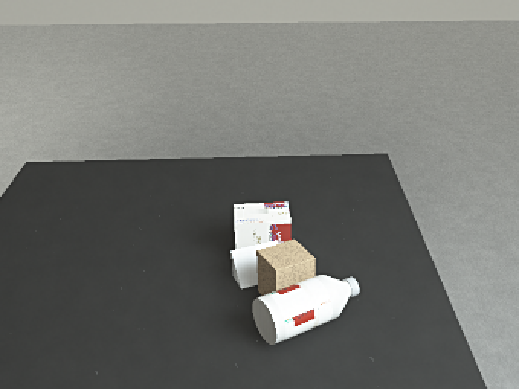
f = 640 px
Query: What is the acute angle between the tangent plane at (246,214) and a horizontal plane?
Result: 2°.
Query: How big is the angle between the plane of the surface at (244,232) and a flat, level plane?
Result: 90°.
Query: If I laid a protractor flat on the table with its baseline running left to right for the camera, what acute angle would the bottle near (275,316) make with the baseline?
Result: 29°.
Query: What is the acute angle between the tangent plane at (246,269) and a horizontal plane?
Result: 49°.
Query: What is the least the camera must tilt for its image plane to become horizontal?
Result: 62°.
